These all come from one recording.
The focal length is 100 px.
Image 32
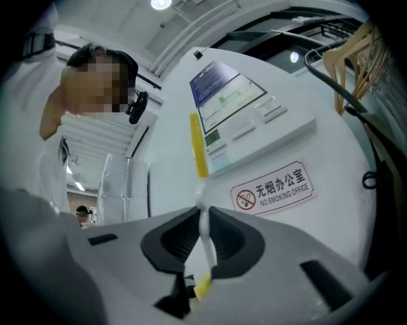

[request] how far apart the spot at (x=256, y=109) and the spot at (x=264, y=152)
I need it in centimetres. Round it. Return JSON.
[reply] {"result_cm": 15}
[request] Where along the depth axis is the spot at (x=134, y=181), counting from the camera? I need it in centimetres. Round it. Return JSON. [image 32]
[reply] {"result_cm": 66}
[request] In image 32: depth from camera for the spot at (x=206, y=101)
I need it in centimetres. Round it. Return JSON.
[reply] {"result_cm": 47}
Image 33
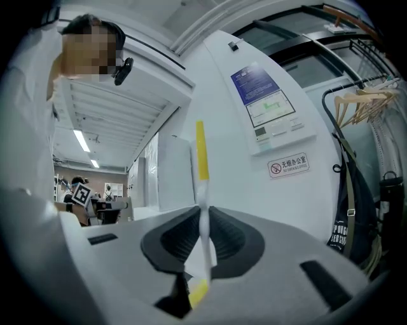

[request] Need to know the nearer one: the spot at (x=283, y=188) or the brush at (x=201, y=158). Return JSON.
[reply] {"result": "brush at (x=201, y=158)"}
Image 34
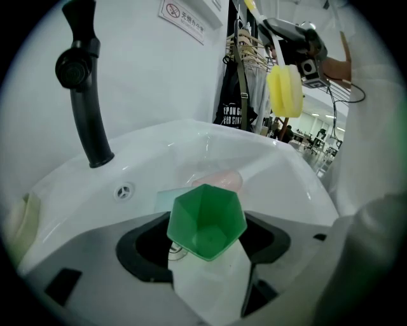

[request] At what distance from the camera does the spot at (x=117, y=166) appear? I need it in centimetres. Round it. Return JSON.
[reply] {"result_cm": 11}
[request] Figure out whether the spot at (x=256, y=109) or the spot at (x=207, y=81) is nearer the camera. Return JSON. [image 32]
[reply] {"result": "spot at (x=256, y=109)"}
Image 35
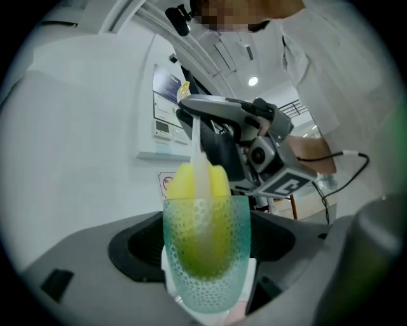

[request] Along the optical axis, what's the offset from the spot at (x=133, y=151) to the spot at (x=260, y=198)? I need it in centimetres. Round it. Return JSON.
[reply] {"result_cm": 65}
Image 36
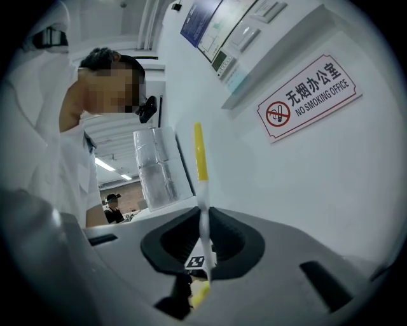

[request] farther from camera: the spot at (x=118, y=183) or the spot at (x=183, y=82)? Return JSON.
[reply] {"result": "spot at (x=118, y=183)"}
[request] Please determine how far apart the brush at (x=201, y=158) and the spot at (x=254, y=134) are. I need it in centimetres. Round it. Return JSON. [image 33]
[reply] {"result_cm": 61}
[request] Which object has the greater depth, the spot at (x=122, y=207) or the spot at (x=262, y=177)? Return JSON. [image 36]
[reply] {"result": "spot at (x=122, y=207)"}
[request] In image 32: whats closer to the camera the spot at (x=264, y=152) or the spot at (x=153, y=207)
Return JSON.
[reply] {"result": "spot at (x=264, y=152)"}
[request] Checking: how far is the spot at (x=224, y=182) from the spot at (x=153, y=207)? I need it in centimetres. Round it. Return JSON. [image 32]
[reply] {"result_cm": 63}
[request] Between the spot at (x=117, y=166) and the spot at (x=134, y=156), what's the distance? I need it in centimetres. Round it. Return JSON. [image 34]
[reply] {"result_cm": 3}
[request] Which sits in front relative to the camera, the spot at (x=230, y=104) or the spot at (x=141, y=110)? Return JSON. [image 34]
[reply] {"result": "spot at (x=141, y=110)"}
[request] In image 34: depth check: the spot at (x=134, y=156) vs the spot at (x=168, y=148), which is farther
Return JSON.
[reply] {"result": "spot at (x=168, y=148)"}
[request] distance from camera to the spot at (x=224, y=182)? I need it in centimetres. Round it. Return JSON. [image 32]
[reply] {"result_cm": 35}
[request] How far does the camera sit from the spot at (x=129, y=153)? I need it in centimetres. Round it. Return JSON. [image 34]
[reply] {"result_cm": 14}
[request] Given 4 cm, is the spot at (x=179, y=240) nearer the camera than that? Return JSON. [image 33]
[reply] {"result": false}
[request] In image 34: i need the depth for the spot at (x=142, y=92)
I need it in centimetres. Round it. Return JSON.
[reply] {"result_cm": 19}
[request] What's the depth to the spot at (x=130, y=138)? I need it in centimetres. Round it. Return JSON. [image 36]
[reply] {"result_cm": 204}
